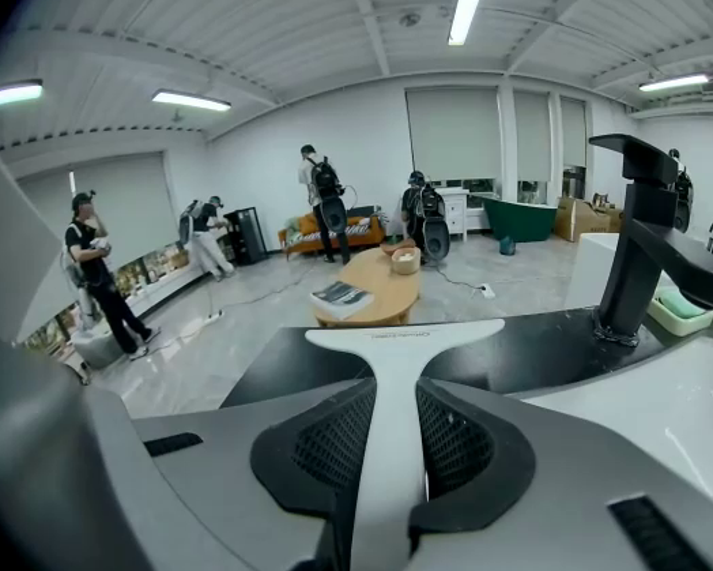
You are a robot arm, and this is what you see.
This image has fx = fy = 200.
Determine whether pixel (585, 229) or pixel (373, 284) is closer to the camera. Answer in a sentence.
It looks like pixel (373, 284) is nearer.
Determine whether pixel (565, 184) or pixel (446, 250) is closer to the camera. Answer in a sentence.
It looks like pixel (446, 250) is nearer.
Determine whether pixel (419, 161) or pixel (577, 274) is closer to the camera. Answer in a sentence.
It looks like pixel (577, 274) is nearer.
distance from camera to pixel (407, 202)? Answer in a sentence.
I'd say 2.22 metres.
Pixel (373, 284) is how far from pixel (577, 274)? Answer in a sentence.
I get 1.38 metres.
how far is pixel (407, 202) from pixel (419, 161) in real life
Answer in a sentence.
It's about 1.34 metres.
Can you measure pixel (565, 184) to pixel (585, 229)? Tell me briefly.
Roughly 1.18 metres.
